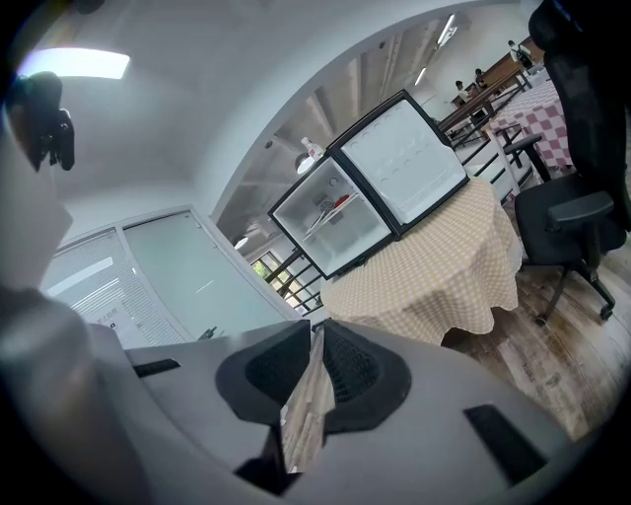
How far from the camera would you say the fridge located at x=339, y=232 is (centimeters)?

The fridge located at x=339, y=232 sits 89.2 centimetres from the camera.

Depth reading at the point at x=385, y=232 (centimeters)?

The distance from the camera to the point at x=385, y=232 is 66.0 centimetres.

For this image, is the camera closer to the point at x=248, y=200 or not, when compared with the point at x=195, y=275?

No.

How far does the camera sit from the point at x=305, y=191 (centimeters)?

The point at x=305, y=191 appears at a camera distance of 75.2 centimetres.

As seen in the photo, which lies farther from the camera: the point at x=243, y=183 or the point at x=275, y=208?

Of the point at x=243, y=183 and the point at x=275, y=208, the one with the larger depth is the point at x=243, y=183.

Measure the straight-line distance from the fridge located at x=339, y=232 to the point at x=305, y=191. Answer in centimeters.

Between the fridge located at x=339, y=232 and the point at x=305, y=191, the distance is 31.4 centimetres.

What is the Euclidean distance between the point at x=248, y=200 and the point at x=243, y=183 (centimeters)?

The point at x=243, y=183 lies at a distance from the point at x=248, y=200 of about 51.9 centimetres.

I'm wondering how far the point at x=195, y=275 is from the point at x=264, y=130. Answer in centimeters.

The actual distance between the point at x=264, y=130 and the point at x=195, y=275 is close to 178.9 centimetres.

